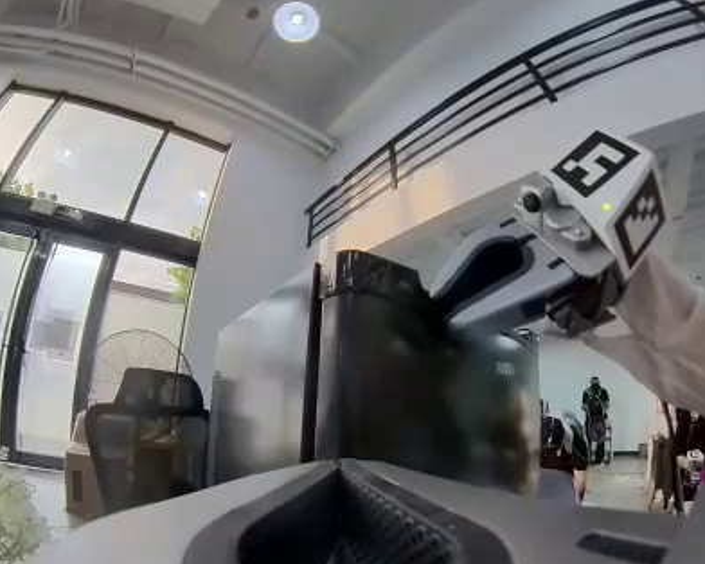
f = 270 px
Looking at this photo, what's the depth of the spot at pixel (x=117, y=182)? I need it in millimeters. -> Somewhere near 2659 millimeters.
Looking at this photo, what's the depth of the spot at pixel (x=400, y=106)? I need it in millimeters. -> Somewhere near 3200 millimeters.
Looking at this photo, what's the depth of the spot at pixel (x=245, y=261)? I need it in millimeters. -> Somewhere near 3239 millimeters.
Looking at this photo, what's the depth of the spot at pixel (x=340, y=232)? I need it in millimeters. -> Somewhere near 2879 millimeters.
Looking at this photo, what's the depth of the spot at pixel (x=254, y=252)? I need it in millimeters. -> Somewhere near 3345 millimeters.
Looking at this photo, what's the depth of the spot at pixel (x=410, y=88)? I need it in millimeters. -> Somewhere near 3170 millimeters.
